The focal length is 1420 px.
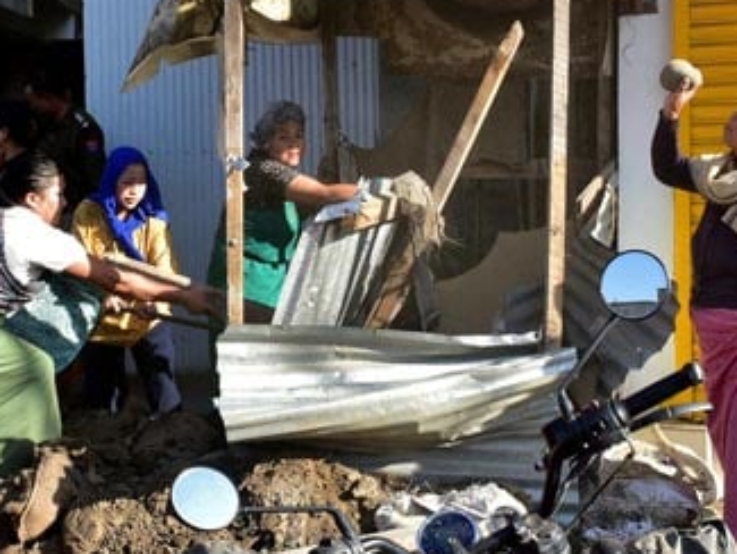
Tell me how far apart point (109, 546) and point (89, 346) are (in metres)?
2.00

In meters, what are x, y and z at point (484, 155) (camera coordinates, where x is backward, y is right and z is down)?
(-6.64, 0.53, -0.56)

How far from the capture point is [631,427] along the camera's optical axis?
2582mm

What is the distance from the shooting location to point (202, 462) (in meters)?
5.48

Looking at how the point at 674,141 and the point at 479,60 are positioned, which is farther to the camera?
the point at 479,60

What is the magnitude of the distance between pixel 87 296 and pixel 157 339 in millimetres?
1363

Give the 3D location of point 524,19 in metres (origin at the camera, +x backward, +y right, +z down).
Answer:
(-6.48, 0.69, -1.15)

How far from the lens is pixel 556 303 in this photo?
5371 millimetres

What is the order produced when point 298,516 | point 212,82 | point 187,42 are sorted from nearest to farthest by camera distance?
1. point 298,516
2. point 187,42
3. point 212,82

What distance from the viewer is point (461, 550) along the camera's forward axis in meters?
2.42

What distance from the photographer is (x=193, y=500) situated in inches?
98.7

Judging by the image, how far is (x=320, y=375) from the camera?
5.33 metres

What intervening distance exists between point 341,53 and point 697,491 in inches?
120

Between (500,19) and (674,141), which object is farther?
(500,19)

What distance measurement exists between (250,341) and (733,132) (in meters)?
1.87

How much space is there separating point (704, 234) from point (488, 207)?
1.52 meters

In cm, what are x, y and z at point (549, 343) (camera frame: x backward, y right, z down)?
(-535, 66, 25)

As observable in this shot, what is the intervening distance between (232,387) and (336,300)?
0.57 m

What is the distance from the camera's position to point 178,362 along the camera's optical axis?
27.3 ft

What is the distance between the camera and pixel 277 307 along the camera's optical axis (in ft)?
18.2

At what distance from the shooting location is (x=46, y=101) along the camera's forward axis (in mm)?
7621

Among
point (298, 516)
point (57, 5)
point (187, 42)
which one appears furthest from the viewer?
point (57, 5)

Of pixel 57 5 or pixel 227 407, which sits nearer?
pixel 227 407
